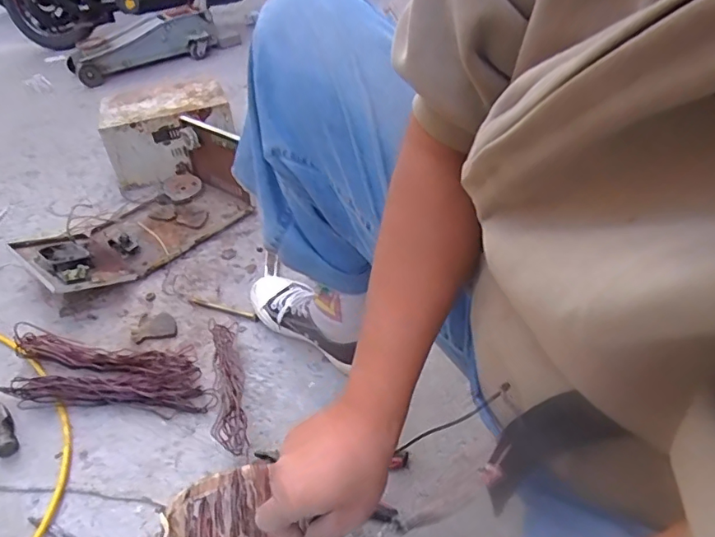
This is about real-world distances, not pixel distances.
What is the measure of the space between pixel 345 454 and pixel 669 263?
10.99 inches

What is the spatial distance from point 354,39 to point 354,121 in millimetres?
74

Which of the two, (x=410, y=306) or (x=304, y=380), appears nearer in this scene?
(x=410, y=306)

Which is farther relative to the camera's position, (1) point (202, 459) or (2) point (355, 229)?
(1) point (202, 459)

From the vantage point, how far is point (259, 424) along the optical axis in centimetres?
68.3

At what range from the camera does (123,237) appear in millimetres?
963

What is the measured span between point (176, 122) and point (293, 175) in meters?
0.740

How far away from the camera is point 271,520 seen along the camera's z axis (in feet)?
1.251

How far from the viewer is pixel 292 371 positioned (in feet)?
2.477

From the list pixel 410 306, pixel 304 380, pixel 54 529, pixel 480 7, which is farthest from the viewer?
pixel 304 380

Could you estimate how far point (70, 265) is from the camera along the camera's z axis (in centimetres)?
86.9

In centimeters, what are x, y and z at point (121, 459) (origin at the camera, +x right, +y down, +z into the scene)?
(-31.3, 25.3, 64.9)

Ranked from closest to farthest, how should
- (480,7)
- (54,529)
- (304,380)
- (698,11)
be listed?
(698,11) → (480,7) → (54,529) → (304,380)

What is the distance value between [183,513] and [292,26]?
1.510ft

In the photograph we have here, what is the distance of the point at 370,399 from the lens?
0.387 m

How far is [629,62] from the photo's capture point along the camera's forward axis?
0.554 feet

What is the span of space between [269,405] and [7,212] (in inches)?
34.64

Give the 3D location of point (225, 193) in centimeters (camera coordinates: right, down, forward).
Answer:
(-31.4, -17.6, 117.6)

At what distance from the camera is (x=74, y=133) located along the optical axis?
146.7 centimetres

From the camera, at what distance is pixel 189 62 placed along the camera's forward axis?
6.190ft

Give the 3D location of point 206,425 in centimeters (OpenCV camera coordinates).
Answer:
(-20.9, 21.6, 68.6)

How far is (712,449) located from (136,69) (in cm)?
205.7

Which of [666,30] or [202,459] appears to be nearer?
[666,30]
